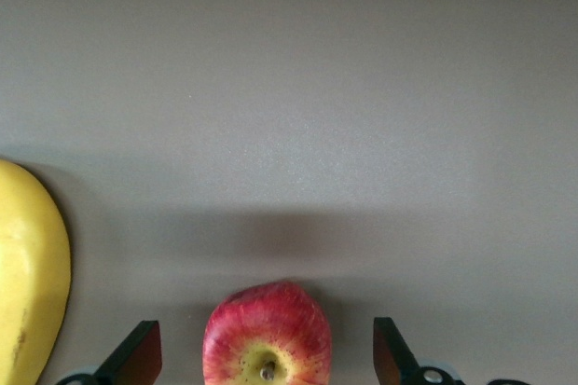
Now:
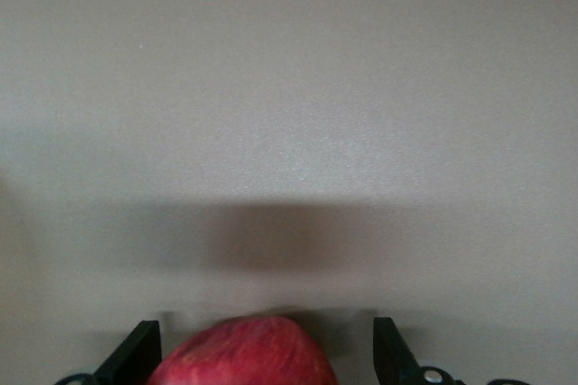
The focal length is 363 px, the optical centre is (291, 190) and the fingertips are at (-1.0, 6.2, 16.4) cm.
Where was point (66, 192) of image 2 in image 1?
[139, 199]
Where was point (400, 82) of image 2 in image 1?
[371, 121]
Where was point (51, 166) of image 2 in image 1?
[128, 181]
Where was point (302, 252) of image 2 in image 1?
[304, 240]
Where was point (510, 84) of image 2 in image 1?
[447, 122]
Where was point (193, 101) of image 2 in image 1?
[227, 134]
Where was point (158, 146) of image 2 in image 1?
[202, 166]
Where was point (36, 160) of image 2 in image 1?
[118, 177]
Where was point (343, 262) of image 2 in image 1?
[333, 247]
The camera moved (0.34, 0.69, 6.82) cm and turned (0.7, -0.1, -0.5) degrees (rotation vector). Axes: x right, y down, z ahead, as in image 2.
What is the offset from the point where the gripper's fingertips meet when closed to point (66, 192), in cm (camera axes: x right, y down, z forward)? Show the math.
Match in image 1: (139, 199)
Lens distortion: small
With the camera's turn undone = (139, 199) rotated by (-0.7, 0.1, 0.5) degrees = (140, 202)
Parallax in x = 140 - 66 = 74 px
Pixels from centre = 140 - 291 = -151 px
Depth = (focal length × move right - pixels from centre × move ahead) / parallax = (363 × 0.34 - (-151) × 6.82) / 74 = (123.42 - (-1029.82)) / 74 = 1153.24 / 74 = 15.6 cm
Right of the camera = (x - centre x) × depth / focal length = (66 - 291) × 15.6 / 363 = -9.7 cm
Down from the camera = (y - centre y) × depth / focal length = (192 - 190) × 15.6 / 363 = 0.1 cm
From the fingertips = (right, down, depth) - fingertips = (-9.7, 0.1, 15.6) - (-1.0, 6.2, 16.4) = (-8.7, -6.1, -0.8) cm
Would closing now pinch that exact spot? no
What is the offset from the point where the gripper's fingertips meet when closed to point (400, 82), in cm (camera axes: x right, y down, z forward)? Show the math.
Match in image 1: (371, 121)
Lens distortion: small
With the camera's turn undone = (371, 121) rotated by (-0.7, 0.1, 0.5) degrees = (372, 126)
Parallax in y = 126 - 82 = 44 px
Pixels from centre = 126 - 190 = -64 px
Depth = (focal length × move down - pixels from centre × move ahead) / parallax = (363 × 0.69 - (-64) × 6.82) / 44 = (250.47 - (-436.48)) / 44 = 686.95 / 44 = 15.6 cm
Right of the camera = (x - centre x) × depth / focal length = (400 - 291) × 15.6 / 363 = 4.7 cm
Down from the camera = (y - centre y) × depth / focal length = (82 - 190) × 15.6 / 363 = -4.6 cm
From the fingertips = (right, down, depth) - fingertips = (4.7, -4.6, 15.6) - (-1.0, 6.2, 16.4) = (5.7, -10.8, -0.8) cm
Would closing now pinch that exact spot? no
